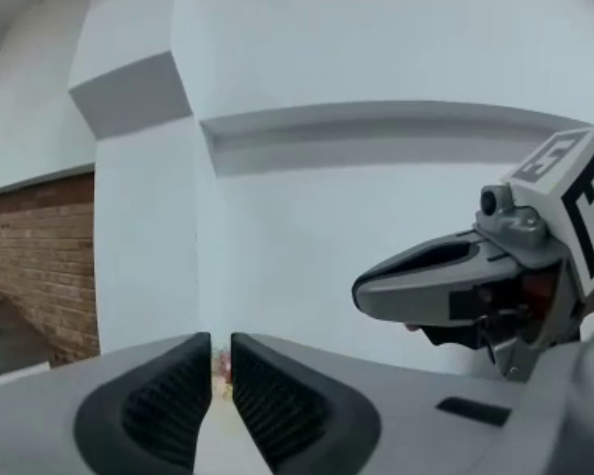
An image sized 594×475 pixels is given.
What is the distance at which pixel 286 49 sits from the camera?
2.077ft

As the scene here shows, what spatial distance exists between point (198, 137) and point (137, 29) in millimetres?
411

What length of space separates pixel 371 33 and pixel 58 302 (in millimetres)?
1806

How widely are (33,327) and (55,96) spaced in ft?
4.468

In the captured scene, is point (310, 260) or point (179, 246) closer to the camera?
point (179, 246)

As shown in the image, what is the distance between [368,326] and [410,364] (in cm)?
22.6

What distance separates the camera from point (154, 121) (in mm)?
595

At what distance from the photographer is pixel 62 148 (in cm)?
64.7

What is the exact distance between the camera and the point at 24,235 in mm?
781

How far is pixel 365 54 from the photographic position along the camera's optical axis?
0.644 meters

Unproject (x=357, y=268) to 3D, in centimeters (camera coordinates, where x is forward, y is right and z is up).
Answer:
(80.5, 19.9, -10.0)

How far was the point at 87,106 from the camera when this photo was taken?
1.630 feet

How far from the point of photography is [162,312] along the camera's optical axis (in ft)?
2.007

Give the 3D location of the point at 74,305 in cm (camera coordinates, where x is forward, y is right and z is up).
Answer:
(80.2, -104.7, -37.6)

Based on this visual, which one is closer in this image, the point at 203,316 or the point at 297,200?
the point at 203,316

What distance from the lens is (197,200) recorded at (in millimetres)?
620

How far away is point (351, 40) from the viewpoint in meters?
0.641

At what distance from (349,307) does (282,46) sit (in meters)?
0.873

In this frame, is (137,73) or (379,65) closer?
(137,73)

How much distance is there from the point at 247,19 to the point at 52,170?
1.047 m

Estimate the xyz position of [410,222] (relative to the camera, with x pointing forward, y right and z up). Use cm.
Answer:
(80.8, 38.4, 4.5)
